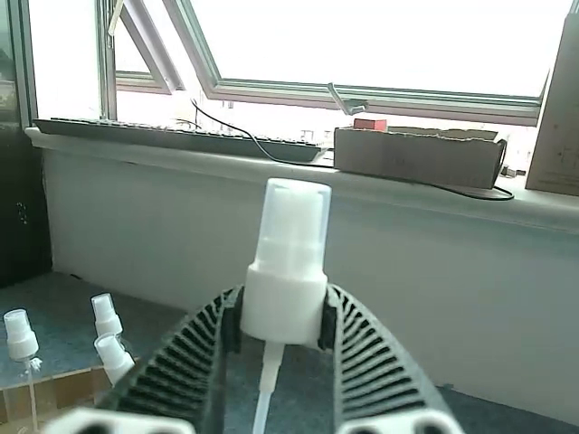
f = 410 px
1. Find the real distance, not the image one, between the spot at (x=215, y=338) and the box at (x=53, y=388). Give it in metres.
They're about 0.406 metres apart.
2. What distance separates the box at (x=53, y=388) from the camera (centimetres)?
Approximately 40.9 centimetres.
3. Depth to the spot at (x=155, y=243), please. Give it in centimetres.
Maybe 66.8 centimetres.
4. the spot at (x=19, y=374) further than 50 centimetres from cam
no
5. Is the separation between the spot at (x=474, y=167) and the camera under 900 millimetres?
yes
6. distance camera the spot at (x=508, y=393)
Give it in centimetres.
Its depth is about 50.2 centimetres.
